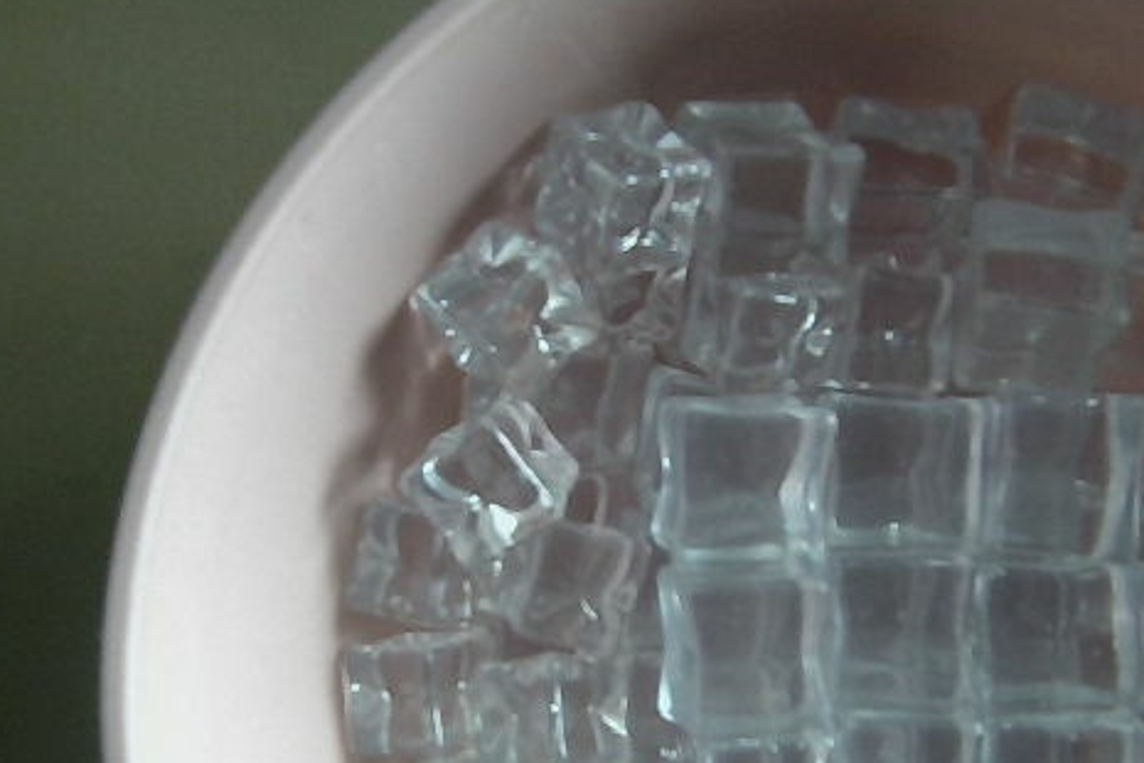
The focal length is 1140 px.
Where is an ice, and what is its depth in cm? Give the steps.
Location: (508, 306)
Edge pixels: (463, 249), (552, 367)
Size in pixels = √((552 − 463)² + (367 − 249)²) = 148 px
Real size ≈ 2.2 cm
Depth = focal length × real size ÷ size in pixels = 1140 × 2.2 ÷ 148 = 16.9 cm
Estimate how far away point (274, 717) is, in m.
0.160
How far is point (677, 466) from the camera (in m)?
0.169
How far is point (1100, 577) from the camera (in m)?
0.173
